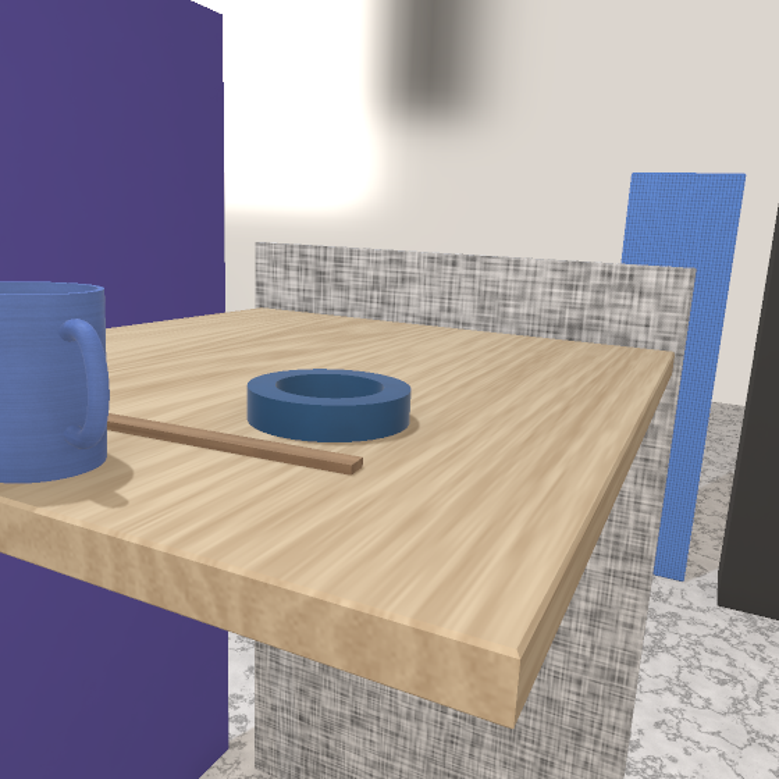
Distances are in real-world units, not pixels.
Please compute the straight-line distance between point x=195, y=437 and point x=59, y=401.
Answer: 88 mm
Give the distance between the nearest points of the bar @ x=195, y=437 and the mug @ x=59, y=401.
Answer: 29 mm
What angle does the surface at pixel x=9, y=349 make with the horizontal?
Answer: 89°
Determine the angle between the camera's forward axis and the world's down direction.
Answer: 77°
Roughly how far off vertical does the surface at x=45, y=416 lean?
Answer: 2°
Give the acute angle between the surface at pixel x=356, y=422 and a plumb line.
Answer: 0°
